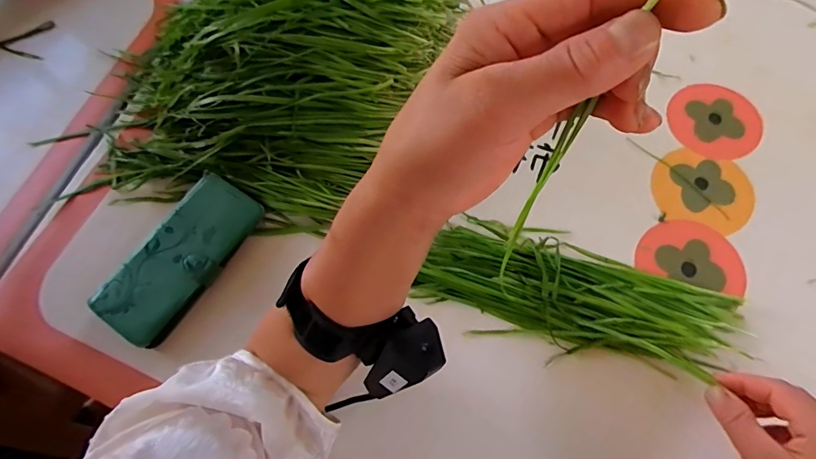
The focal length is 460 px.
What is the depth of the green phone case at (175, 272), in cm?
43.2
